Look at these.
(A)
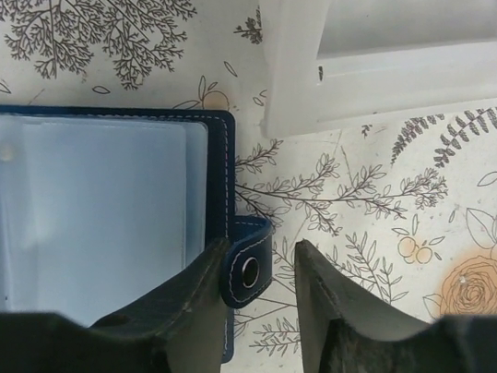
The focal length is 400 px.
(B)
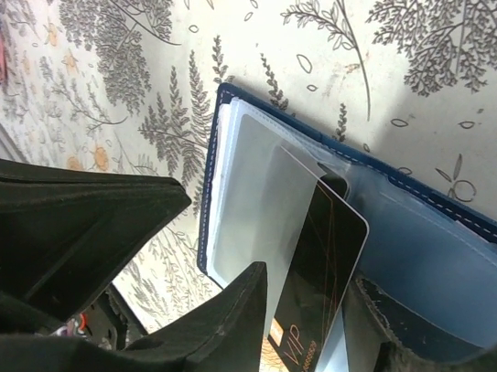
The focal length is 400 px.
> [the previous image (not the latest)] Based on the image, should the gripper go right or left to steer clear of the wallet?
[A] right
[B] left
[A] right
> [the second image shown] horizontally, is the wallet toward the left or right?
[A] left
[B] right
[B] right
